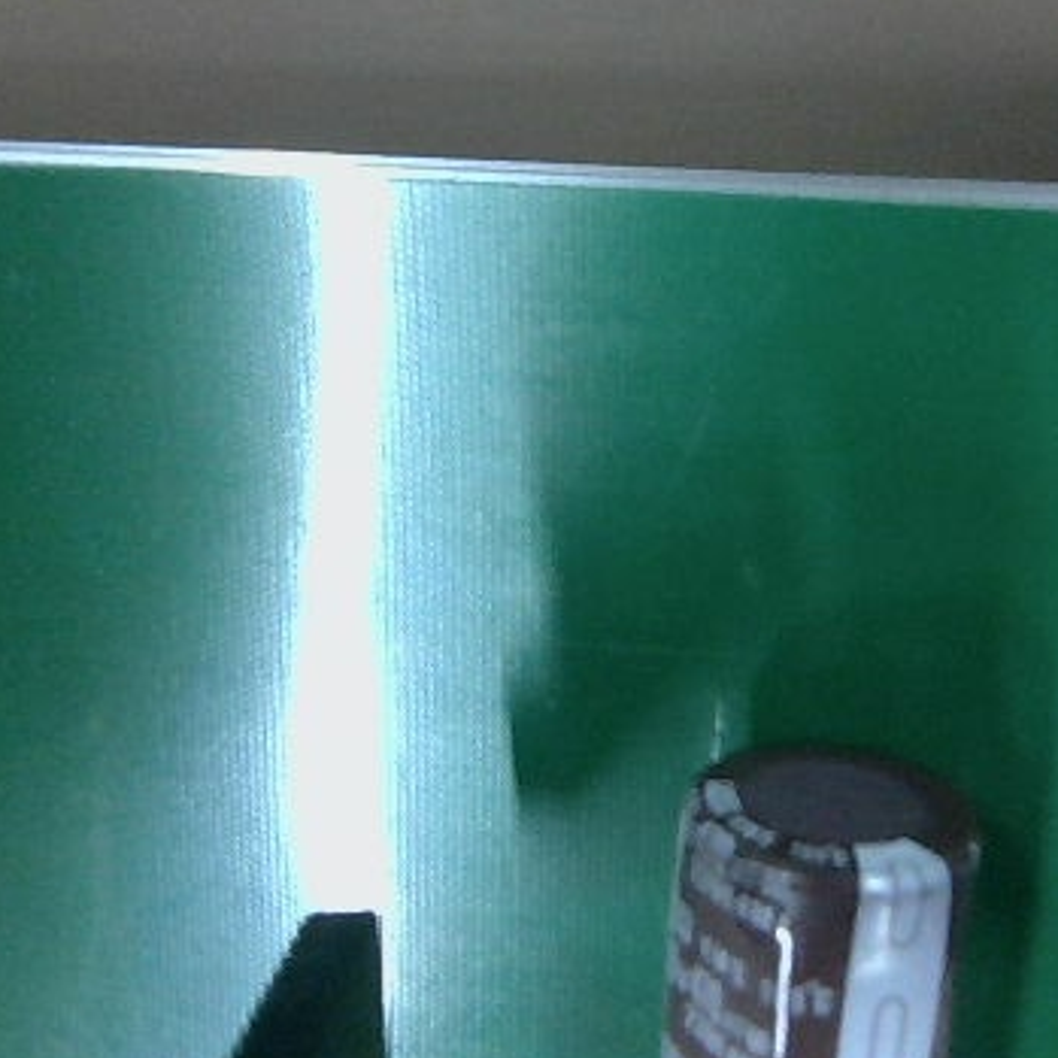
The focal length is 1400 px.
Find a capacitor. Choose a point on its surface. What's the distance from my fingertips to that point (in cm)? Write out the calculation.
Where the fingertips would meet: pixel (774, 939), depth: about 16.0 cm
Capacitor: pixel (826, 859), depth: about 13.1 cm
Forward = object depth - fingertip depth = 13.1 - 16.0 = -2.9 cm
Right of the fingertips: about 0.3 cm
Down from the fingertips: about -1.8 cm
Straight-line distance = sqrt(forward^2 + right^2 + down^2) = sqrt((-2.9)^2 + 0.3^2 + (-1.8)^2) = 3.4 cm
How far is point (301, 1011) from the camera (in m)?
0.120
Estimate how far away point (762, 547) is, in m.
0.151
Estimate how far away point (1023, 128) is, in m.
0.203
